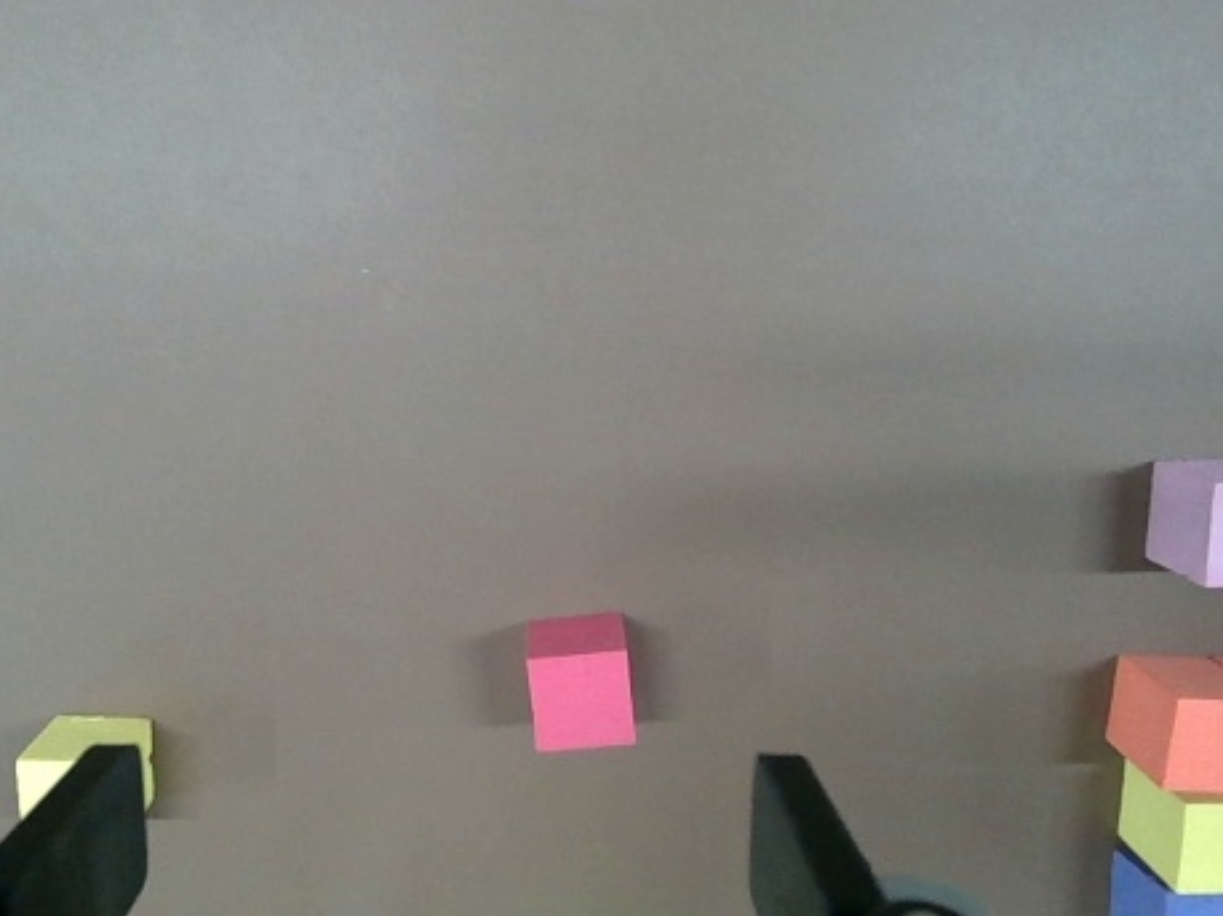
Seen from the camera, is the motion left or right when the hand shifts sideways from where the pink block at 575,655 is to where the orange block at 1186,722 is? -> Right
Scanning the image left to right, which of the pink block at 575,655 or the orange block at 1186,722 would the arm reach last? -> The orange block
